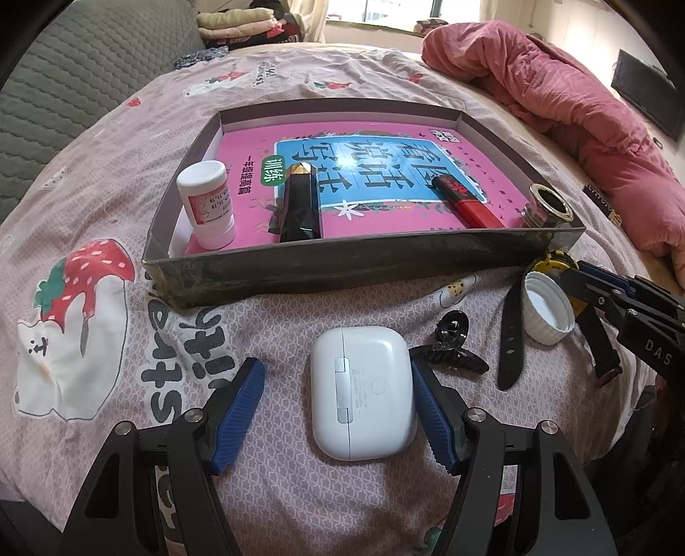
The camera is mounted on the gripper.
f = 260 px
### What's the distance to the point at (554, 270) from the camera position? No need to be exact.
Around 14 cm.

### What's the distance to the point at (397, 438) from the camera position? No need to be exact.
Around 9 cm.

### What's the distance to the point at (395, 240) from the camera position? No need to be exact.
Around 12 cm.

